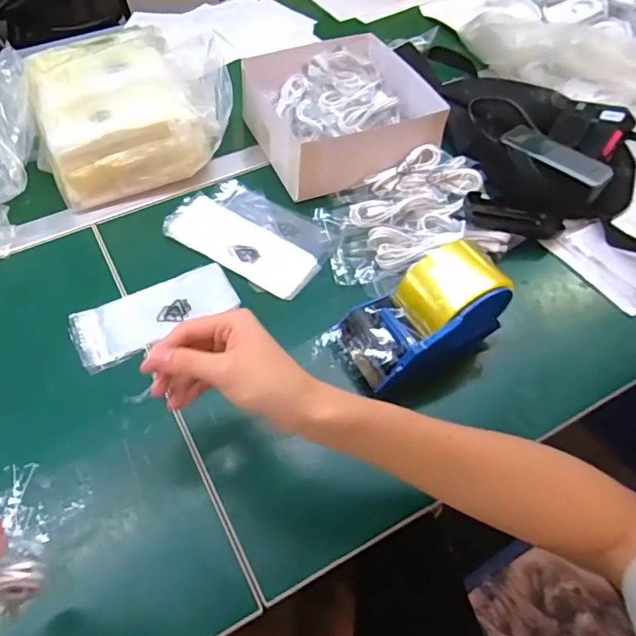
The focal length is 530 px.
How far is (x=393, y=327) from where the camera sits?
505 mm

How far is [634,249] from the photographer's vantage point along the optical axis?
65.9 centimetres

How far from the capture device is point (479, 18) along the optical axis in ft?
2.899

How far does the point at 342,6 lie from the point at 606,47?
471mm

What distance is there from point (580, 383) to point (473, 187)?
0.251 m

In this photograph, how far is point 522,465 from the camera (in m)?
0.404

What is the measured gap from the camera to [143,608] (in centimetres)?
41.5

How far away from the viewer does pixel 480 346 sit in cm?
57.7

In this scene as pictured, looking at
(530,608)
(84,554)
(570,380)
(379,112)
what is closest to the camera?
(84,554)

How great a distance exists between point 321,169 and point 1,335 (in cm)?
40.9

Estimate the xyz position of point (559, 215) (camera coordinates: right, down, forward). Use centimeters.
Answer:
(27.3, -12.3, 65.2)

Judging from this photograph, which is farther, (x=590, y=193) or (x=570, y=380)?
(x=590, y=193)

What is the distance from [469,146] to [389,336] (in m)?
0.368

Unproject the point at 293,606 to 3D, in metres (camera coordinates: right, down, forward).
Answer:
(-0.050, 0.462, 0.924)

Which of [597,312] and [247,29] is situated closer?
[597,312]

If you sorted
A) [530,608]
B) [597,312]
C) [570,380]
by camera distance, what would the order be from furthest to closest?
1. [530,608]
2. [597,312]
3. [570,380]

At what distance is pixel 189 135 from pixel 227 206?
0.324ft

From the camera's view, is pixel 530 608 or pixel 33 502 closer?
pixel 33 502

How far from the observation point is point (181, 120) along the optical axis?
1.907 feet

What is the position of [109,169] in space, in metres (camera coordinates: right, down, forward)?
(-0.253, -0.180, 0.593)

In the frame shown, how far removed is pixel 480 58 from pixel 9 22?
1.297m

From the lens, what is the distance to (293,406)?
0.381 m

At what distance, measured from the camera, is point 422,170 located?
656mm
